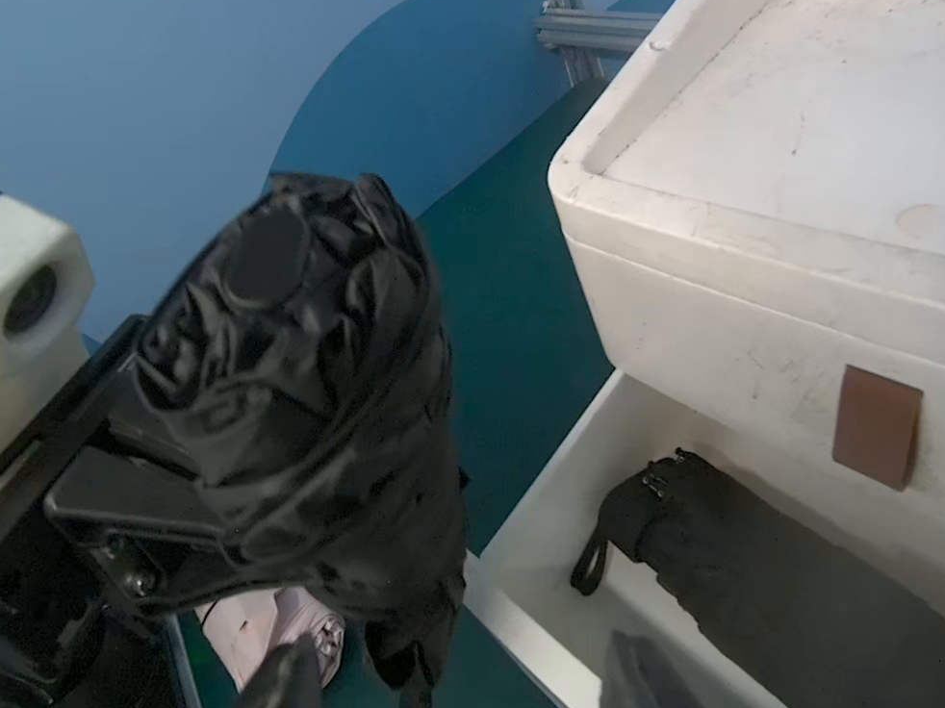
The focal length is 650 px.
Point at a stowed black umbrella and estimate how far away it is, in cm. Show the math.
Position in the image: (822, 621)
Endpoints: (784, 703), (877, 571)
Span in pixels = sqrt((877 - 784)**2 + (703 - 571)**2) = 161 px
Real span ~ 5.6 cm
Distance from the camera = focal length * real span / span in pixels = 650 * 5.6 / 161 = 22.6 cm
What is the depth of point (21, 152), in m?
0.609
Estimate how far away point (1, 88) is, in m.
0.587
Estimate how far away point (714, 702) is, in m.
0.280
